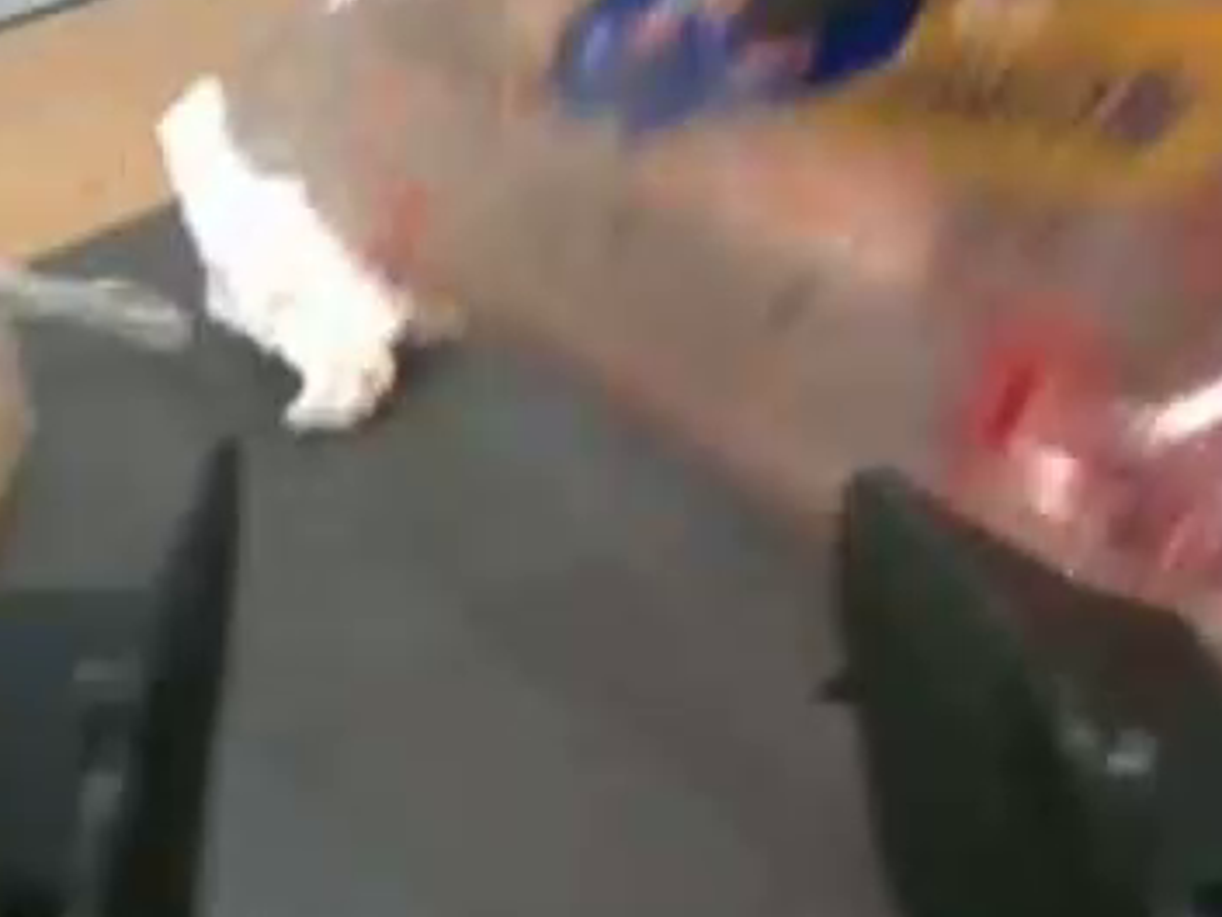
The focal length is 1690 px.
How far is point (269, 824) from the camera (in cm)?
29.6
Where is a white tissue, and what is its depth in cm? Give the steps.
Position in the image: (296, 290)
Edge pixels: (167, 113), (377, 406)
Size in the image = sqrt((377 - 167)**2 + (406 - 113)**2) = 360 px
Actual size ~ 8.9 cm
Depth = focal length * actual size / size in the image = 1690 * 8.9 / 360 = 41.8 cm
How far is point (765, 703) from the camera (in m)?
0.305
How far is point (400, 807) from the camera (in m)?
0.296
